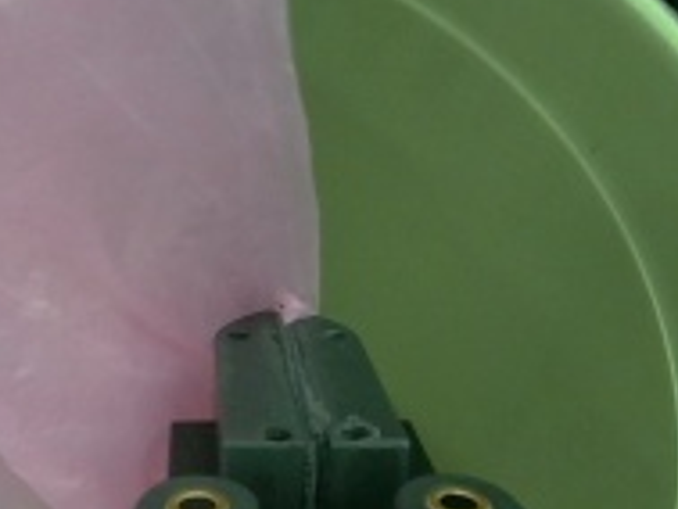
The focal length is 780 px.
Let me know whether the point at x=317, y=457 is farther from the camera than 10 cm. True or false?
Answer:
False.
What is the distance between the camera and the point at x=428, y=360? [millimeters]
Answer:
The depth is 221 mm.
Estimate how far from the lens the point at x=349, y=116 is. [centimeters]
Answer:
21.9 cm, roughly.
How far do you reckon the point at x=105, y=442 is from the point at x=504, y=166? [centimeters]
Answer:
It's about 11.4 cm.
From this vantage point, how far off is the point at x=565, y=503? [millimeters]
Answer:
Roughly 170 mm from the viewpoint.
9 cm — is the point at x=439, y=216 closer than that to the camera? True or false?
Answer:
False.
